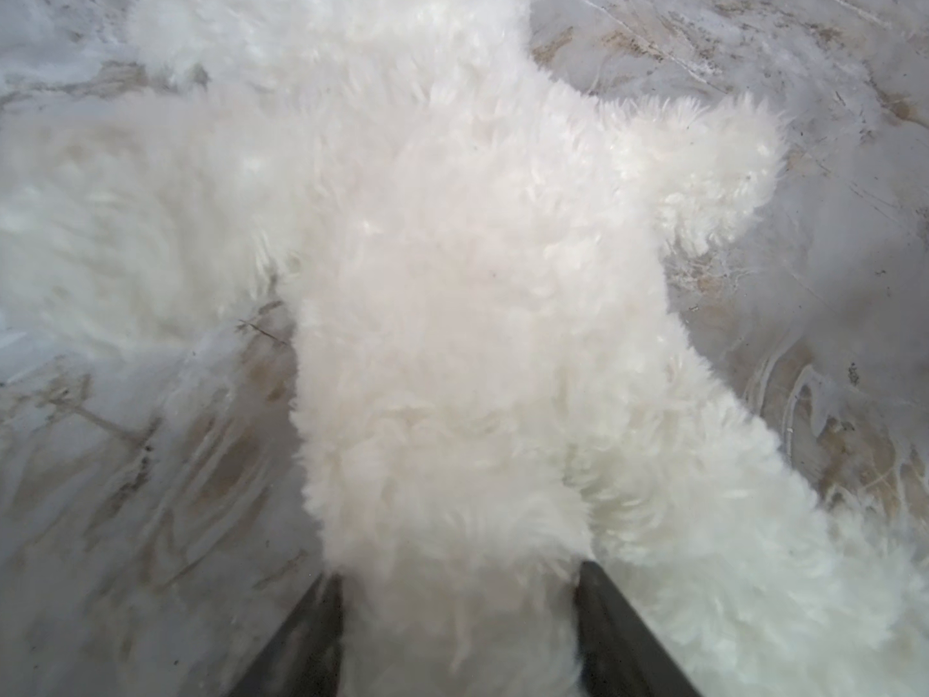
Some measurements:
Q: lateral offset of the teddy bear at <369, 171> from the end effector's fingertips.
Maybe 0.9 in to the left.
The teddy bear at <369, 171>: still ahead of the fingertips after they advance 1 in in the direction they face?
yes
